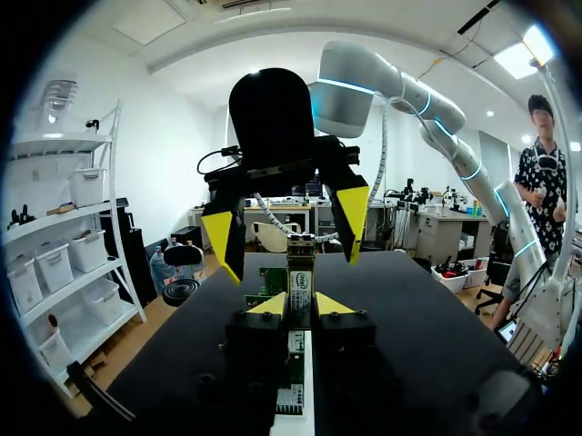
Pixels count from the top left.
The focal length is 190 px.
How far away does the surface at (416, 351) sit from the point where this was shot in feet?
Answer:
Roughly 0.7 feet from the viewpoint.
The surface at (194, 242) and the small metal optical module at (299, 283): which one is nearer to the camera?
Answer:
The small metal optical module at (299, 283) is closer to the camera.
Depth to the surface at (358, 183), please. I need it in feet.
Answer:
Somewhere near 0.4 feet.
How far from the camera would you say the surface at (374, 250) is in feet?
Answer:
It's roughly 6.4 feet from the lens.
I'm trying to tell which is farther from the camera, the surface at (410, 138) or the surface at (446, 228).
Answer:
The more distant is the surface at (410, 138).
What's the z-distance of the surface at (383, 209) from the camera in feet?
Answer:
8.9 feet from the camera.
